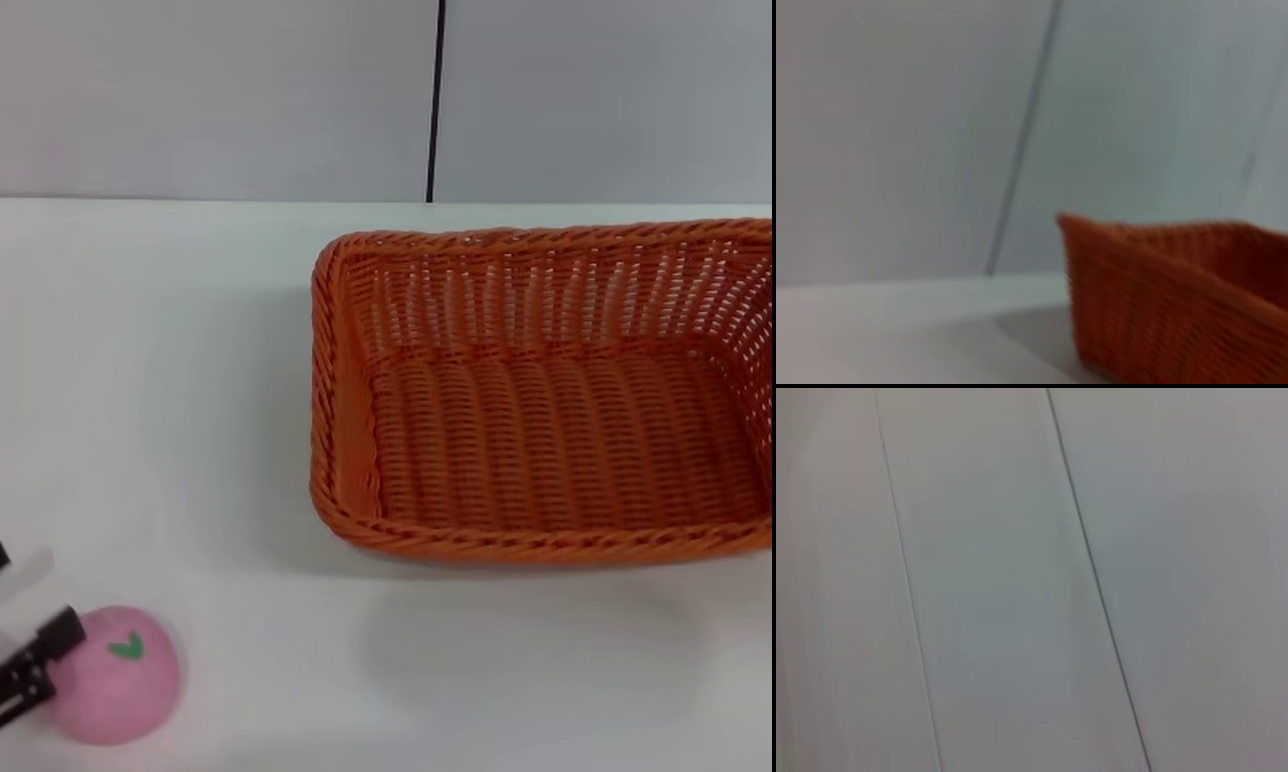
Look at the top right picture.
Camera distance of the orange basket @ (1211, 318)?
Roughly 15.0 in from the viewpoint.
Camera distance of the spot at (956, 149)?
Roughly 20.1 in from the viewpoint.
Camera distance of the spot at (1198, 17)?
Roughly 24.6 in from the viewpoint.
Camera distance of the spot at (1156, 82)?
Roughly 24.5 in from the viewpoint.
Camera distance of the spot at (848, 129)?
Roughly 17.3 in from the viewpoint.
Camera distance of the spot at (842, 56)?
Roughly 16.5 in from the viewpoint.
